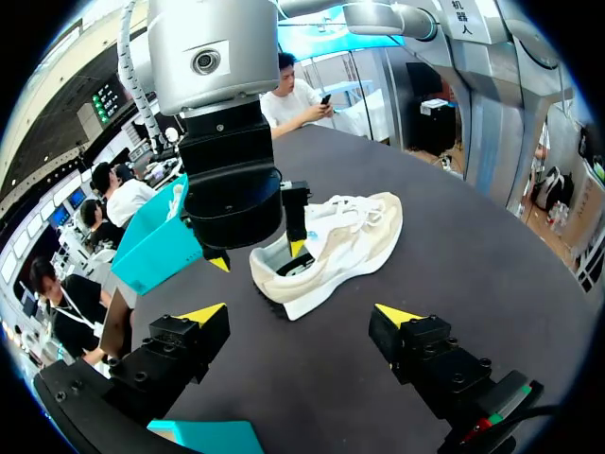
Can you tell how far the surface at x=298, y=193 is from the camera (mm)? No need to be exact. Tell me briefly.

200 millimetres or so.

Depth to the surface at x=164, y=267, please. Use mm. No need to be exact. Tell me briefly.

447 millimetres.

Tell me how far into the scene the surface at x=263, y=206 sits, measured from the camera. Use mm. No need to be exact. Tell me briefly.

The depth is 114 millimetres.

Give me the depth of the surface at x=349, y=387. Use mm. No need to be exact. Tell me briefly.

Around 199 millimetres.

Distance of the surface at x=196, y=138 from the lens (mm)? No need to be exact. Tell me briefly.

That's 117 millimetres.

